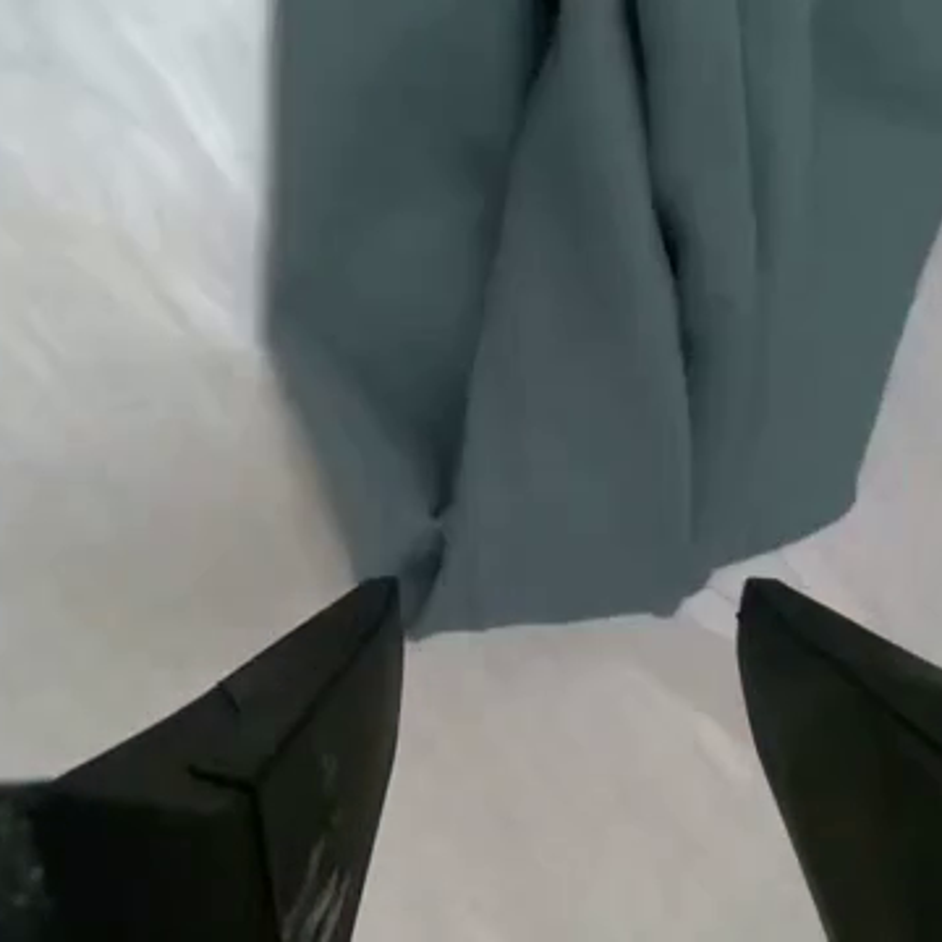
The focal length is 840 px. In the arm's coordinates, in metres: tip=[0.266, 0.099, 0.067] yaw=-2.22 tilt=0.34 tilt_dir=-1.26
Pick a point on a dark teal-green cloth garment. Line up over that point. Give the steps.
Dark teal-green cloth garment: at (503, 174)
Where the gripper would land: (474, 535)
Offset right in the picture ~ 0.006 m
Offset up in the picture ~ 0.072 m
Picture right, in the arm's axes = (cos(yaw), sin(yaw)) = (cos(-2.22), sin(-2.22)) = (-0.605, -0.797)
Picture up, in the arm's axes = (-sin(yaw), cos(yaw)) = (0.797, -0.605)
Move = offset right * picture right + offset up * picture up = 0.006 * (-0.605, -0.797) + 0.072 * (0.797, -0.605) = (0.054, -0.048) m
Target = tip + move = (0.266, 0.099) + (0.054, -0.048) = (0.320, 0.051) m
Distance to move = sqrt(0.054**2 + (-0.048)**2) = 0.072 m
Already lined up (within 0.02 m)? 0.072 >= 0.02, so no
